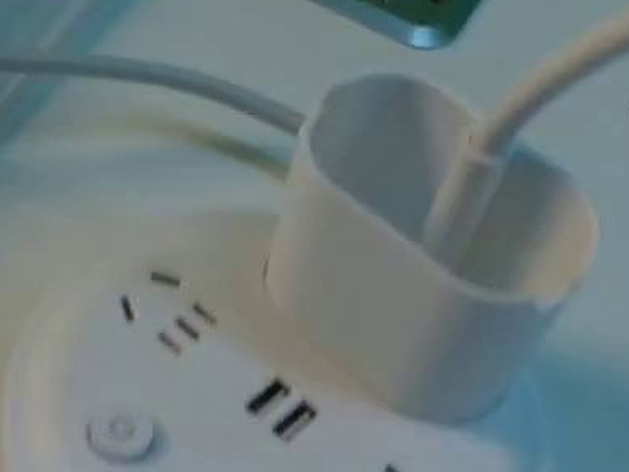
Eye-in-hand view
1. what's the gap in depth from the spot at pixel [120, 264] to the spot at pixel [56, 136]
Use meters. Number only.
0.059
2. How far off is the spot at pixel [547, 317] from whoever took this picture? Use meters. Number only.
0.325
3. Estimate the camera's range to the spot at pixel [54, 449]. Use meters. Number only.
0.336
